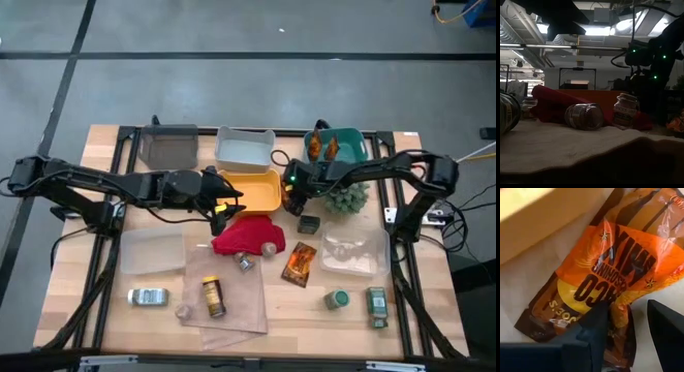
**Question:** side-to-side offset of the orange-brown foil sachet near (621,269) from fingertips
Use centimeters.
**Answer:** 0.4 centimetres left

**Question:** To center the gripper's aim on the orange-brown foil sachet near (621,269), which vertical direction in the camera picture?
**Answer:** up

